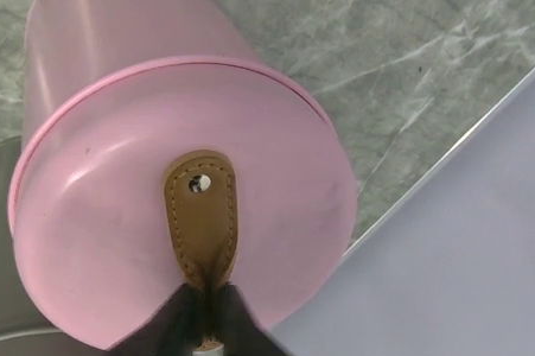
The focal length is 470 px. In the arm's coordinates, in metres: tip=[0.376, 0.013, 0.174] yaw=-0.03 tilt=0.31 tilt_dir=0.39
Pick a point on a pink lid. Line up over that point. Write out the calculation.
Pink lid: pixel (97, 266)
Where the gripper would land: (207, 292)
Offset right in the image ≈ -0.031 m
Offset up in the image ≈ 0.018 m
Image right, in the arm's axes = (cos(yaw), sin(yaw)) = (cos(-0.03), sin(-0.03)) = (1.000, -0.030)
Image up, in the arm's axes = (-sin(yaw), cos(yaw)) = (0.030, 1.000)
Move = offset right · image right + offset up · image up = -0.031 · (1.000, -0.030) + 0.018 · (0.030, 1.000) = (-0.030, 0.019) m
Target = tip + move = (0.376, 0.013) + (-0.030, 0.019) = (0.346, 0.032) m
Length of the move = √((-0.030)² + 0.019²) = 0.036 m
Lined up before moving (within 0.02 m)? 0.036 ≥ 0.02, so no
